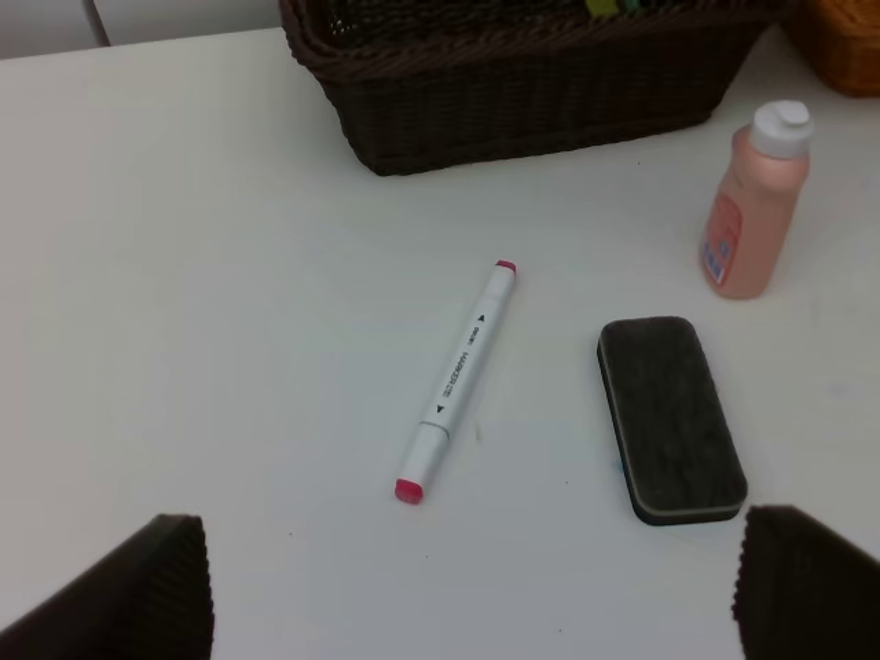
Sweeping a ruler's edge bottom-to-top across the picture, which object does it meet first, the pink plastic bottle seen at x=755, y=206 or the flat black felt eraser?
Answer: The flat black felt eraser.
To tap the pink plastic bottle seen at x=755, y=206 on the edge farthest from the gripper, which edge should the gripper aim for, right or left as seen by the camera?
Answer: Right.
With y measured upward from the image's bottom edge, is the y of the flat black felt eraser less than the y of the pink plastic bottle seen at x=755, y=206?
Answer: Yes.
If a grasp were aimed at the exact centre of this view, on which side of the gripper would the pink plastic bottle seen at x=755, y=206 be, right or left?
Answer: Right.
